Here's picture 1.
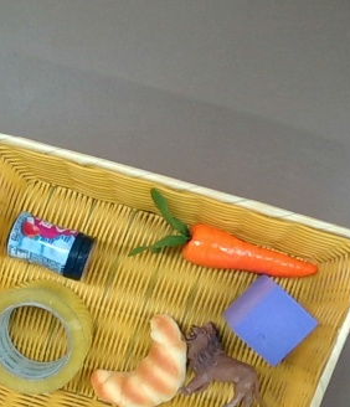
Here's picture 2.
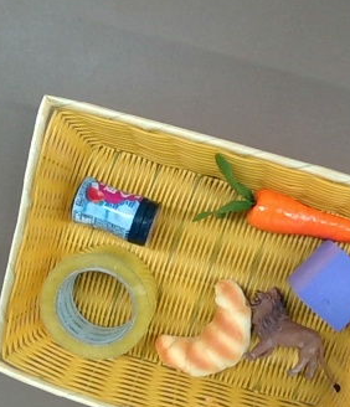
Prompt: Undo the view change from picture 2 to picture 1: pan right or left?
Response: left

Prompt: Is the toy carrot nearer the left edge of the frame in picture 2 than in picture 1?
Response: no

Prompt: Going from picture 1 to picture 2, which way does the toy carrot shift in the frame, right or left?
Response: right

